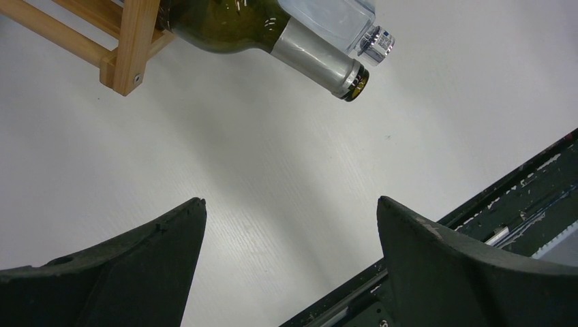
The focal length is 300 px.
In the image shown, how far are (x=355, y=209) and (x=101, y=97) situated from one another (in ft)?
1.07

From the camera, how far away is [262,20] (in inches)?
7.36

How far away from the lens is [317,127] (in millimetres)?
368

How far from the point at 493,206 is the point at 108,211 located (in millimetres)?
512

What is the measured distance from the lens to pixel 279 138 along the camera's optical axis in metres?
0.36

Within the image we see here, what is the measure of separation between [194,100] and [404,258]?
29.3cm

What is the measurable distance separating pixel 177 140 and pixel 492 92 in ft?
1.41

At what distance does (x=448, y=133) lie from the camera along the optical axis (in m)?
0.41

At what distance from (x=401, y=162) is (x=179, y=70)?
0.30 metres

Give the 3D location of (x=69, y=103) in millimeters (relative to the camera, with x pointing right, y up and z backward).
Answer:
(-238, 64, -310)

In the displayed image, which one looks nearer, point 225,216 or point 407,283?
point 407,283

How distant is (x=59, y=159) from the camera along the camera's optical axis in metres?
0.31

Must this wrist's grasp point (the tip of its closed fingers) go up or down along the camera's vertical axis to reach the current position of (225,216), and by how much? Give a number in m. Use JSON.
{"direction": "down", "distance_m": 0.044}

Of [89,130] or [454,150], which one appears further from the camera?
[454,150]

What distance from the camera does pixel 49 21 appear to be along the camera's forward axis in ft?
0.55

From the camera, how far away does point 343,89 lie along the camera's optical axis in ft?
0.68

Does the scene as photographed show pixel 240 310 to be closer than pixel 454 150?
Yes

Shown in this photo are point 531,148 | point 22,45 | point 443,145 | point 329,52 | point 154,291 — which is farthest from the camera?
point 531,148

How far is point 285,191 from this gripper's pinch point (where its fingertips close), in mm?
218

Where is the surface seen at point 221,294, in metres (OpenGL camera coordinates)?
(-0.089, -0.161, -0.362)

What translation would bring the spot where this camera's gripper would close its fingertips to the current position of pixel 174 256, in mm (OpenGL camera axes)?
(-42, -15, 42)

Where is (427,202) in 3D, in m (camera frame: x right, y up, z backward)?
(0.187, -0.053, -0.410)

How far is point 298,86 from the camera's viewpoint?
0.36 metres

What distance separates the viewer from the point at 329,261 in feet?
1.27

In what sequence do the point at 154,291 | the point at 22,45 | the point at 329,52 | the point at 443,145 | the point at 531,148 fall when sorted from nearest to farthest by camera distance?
the point at 154,291 < the point at 329,52 < the point at 22,45 < the point at 443,145 < the point at 531,148

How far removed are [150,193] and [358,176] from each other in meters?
0.25

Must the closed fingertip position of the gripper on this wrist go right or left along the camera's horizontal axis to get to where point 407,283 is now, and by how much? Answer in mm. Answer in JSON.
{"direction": "right", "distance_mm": 44}
